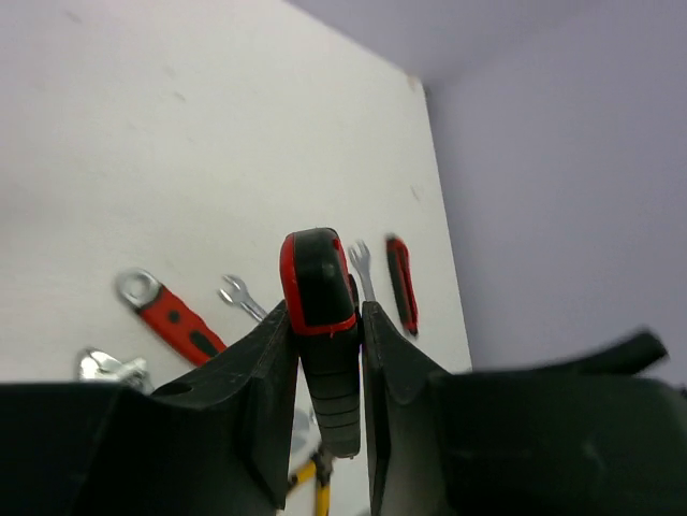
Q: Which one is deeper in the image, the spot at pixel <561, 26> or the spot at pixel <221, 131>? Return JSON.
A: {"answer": "spot at pixel <561, 26>"}
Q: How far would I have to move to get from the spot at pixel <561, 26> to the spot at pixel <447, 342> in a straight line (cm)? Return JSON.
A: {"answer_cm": 58.7}
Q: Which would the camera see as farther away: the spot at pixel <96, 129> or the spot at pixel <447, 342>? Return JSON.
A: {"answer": "spot at pixel <447, 342>"}
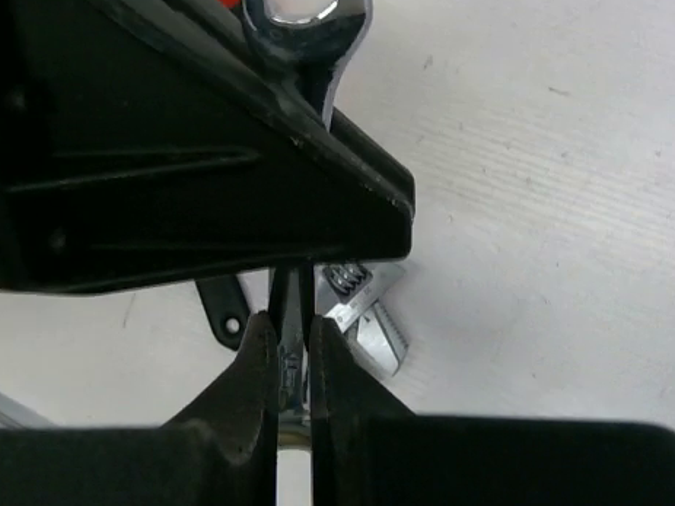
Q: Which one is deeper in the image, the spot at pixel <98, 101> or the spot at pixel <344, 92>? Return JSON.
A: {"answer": "spot at pixel <344, 92>"}
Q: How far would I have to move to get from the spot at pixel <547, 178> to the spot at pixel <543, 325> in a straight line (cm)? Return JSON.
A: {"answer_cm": 6.9}
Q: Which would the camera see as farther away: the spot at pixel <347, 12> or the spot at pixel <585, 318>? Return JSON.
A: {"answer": "spot at pixel <585, 318>"}
